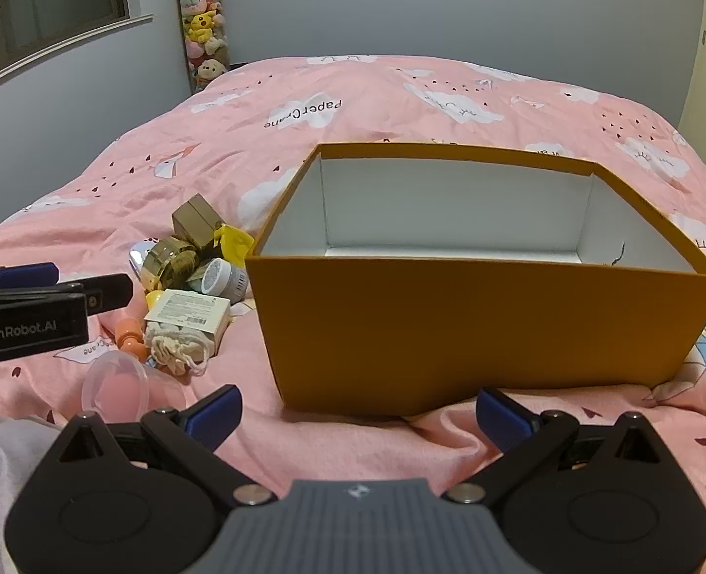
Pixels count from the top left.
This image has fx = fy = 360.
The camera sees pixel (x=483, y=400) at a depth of 11.9 cm.
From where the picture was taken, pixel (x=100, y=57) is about 117.8 cm away.
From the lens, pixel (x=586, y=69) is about 160.8 cm away.
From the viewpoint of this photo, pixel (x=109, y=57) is 122.8 cm away.
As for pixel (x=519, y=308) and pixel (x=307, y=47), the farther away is pixel (x=307, y=47).
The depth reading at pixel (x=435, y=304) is 17.3 cm.
